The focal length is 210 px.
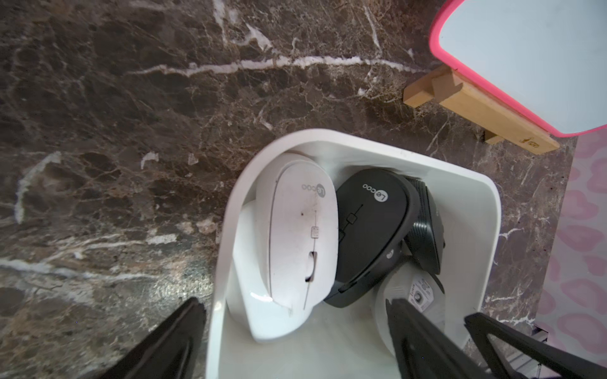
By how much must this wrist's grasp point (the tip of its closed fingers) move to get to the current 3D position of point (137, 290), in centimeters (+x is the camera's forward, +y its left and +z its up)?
(4.7, 10.7, -1.3)

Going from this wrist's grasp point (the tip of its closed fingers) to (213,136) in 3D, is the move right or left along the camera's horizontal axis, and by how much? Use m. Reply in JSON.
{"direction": "left", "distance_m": 0.058}

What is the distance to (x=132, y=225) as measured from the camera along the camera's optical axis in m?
0.136

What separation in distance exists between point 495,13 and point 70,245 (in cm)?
27.1

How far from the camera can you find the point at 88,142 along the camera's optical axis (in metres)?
0.122

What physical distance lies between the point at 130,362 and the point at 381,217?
0.140 metres

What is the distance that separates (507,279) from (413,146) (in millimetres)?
339

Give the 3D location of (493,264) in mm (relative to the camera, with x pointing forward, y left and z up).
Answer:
(339, -316, -113)

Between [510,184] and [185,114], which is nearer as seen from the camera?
[185,114]

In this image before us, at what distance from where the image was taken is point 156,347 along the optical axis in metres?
0.065

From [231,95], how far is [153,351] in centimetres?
13.7

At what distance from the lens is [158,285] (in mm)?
147

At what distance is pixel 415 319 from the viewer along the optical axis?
0.080m

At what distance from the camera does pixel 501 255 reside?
34.5cm

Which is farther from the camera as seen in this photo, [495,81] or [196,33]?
[495,81]

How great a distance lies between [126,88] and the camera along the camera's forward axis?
0.412ft

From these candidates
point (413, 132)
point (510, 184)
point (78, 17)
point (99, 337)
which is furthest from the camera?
point (510, 184)

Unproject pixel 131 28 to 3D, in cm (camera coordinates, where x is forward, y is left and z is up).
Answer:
(12.2, 9.5, 8.7)

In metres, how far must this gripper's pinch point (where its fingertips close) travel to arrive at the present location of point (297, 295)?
0.026

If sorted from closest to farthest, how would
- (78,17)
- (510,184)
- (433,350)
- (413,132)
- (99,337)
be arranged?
(433,350)
(78,17)
(99,337)
(413,132)
(510,184)

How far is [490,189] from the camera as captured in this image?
168mm

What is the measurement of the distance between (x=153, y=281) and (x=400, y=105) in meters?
0.253

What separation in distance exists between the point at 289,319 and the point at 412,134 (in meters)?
0.203

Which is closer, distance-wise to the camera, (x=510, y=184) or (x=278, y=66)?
(x=278, y=66)

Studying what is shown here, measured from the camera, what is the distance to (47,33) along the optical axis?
10.9 centimetres

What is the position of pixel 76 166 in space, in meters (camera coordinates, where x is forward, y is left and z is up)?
(0.121, 0.126, 0.012)

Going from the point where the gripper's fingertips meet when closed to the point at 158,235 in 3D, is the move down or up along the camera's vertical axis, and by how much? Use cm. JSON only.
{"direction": "up", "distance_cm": 2.1}
